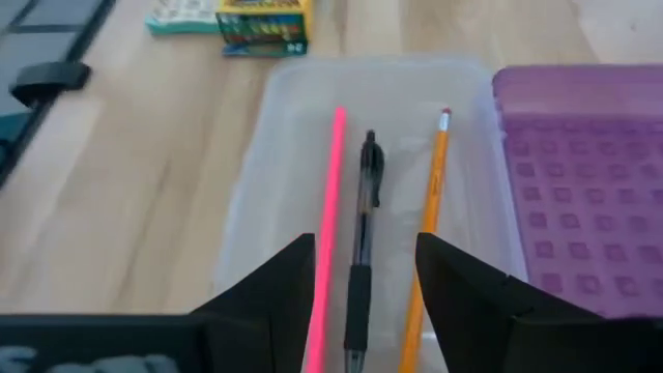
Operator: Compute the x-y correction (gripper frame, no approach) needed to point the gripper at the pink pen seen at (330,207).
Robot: Move the gripper 1.2 centimetres left and 2.4 centimetres down.
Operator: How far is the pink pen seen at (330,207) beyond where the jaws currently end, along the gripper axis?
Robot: Roughly 8.3 centimetres.
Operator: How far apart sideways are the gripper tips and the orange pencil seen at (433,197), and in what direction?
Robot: About 4.7 centimetres right, I think.
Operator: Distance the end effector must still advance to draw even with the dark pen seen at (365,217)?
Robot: Roughly 7.6 centimetres ahead of the tips.
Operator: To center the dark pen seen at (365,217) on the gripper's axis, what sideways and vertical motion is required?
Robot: Aligning the claw with the dark pen seen at (365,217) in the gripper frame takes 0.7 centimetres right and 2.6 centimetres down.
